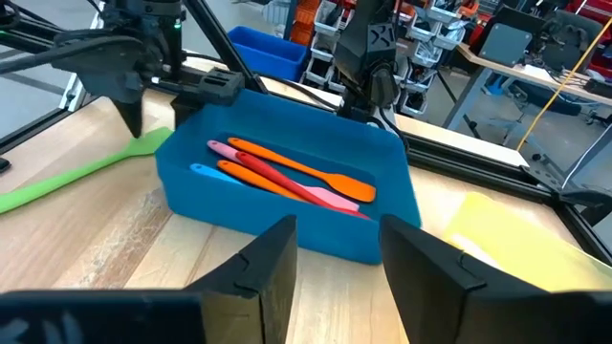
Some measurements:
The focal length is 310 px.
Given the spot at pixel (539, 78) and the spot at pixel (228, 118), return the one closer to the camera. the spot at pixel (228, 118)
Check whether the distance from the camera to the spot at pixel (71, 229) is below 40 centimetres. Reply YES or NO. YES
What's the distance between the spot at pixel (71, 229) and the spot at pixel (228, 118)? 22.2 centimetres
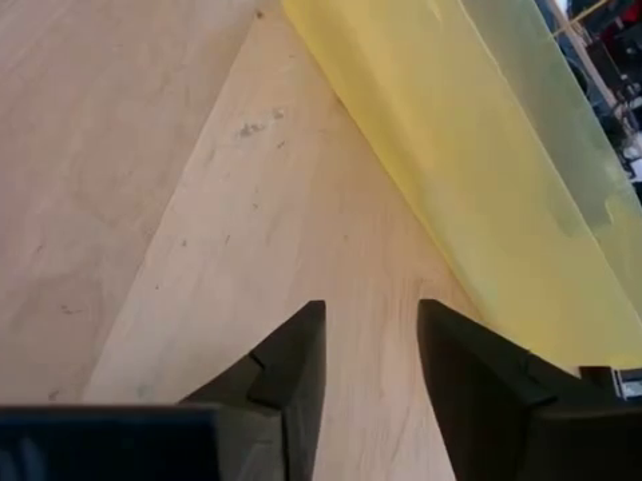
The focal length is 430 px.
Given the spot at pixel (397, 203) and the spot at pixel (177, 311), return the one closer to the camera. the spot at pixel (177, 311)
Check whether the distance from the camera to the spot at pixel (379, 242) is below 40 centimetres. Reply YES or NO. YES
What's the distance between the spot at pixel (619, 341) and the spot at pixel (157, 278)? 19.6 centimetres
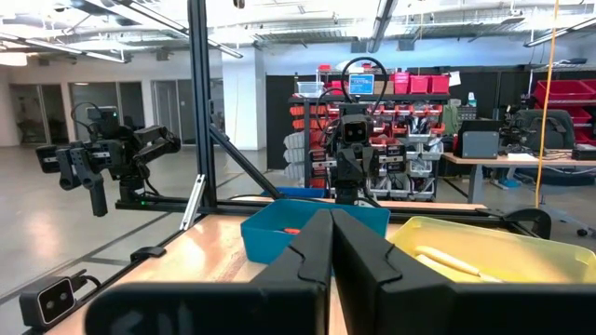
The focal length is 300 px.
Given the spot at pixel (169, 87) and the spot at pixel (447, 229), return the one closer to the camera. the spot at pixel (447, 229)
Check whether the distance from the camera to the spot at pixel (296, 231) is below 120 centimetres. Reply YES or NO. YES
What's the distance between the spot at pixel (447, 229) and the spot at pixel (444, 266)? 7.6 centimetres
